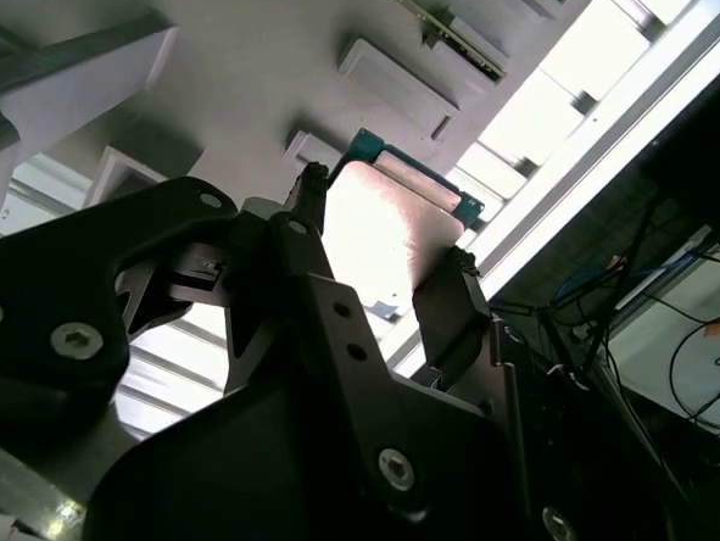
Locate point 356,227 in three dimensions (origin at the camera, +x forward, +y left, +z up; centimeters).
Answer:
(14.2, 0.1, 1.3)

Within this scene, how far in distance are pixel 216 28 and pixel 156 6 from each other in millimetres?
26

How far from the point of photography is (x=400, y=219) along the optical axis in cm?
14.2

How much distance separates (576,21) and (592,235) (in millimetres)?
1122

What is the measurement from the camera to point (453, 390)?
0.117 meters

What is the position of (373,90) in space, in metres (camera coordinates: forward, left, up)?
(0.214, -0.006, 0.080)

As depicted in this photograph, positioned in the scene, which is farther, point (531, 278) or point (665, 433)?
point (665, 433)

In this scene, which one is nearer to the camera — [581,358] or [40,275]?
[40,275]

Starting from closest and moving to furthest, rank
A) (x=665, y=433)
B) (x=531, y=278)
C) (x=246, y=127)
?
(x=246, y=127) < (x=531, y=278) < (x=665, y=433)

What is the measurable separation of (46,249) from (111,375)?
0.026 m

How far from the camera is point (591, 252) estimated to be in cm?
125.2

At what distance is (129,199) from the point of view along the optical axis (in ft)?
0.305

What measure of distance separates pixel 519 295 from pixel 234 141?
121.0 cm

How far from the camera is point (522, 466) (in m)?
0.075

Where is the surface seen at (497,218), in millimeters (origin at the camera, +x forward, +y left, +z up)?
(269, -76, 29)

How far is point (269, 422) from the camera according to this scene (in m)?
0.070

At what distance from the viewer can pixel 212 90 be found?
0.725 feet

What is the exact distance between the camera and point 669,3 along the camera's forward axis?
210 millimetres

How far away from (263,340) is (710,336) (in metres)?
1.459

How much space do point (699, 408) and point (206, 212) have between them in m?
1.676

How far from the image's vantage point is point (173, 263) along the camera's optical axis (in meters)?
0.099

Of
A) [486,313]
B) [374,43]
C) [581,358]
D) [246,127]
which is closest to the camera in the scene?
[486,313]

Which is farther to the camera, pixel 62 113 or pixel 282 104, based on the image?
pixel 282 104
